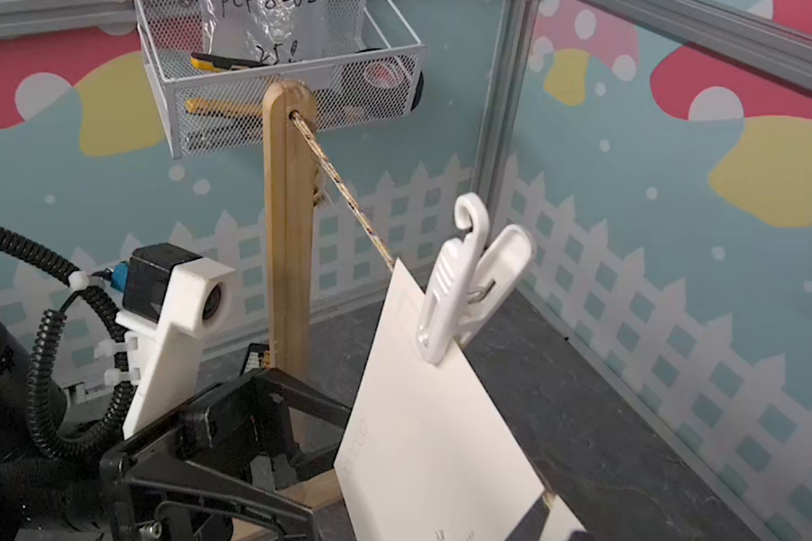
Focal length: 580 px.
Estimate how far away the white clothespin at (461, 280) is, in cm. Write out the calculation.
Physical span ≈ 2.6 cm
Edge pixels: (433, 271), (506, 296)
Span in the image = √((506 − 433)² + (296 − 271)²) = 77 px
Depth = focal length × physical span ÷ span in the image = 580 × 2.6 ÷ 77 = 19.6 cm
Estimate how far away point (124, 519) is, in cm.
27.4
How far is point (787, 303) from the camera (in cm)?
57.3
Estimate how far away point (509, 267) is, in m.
0.186
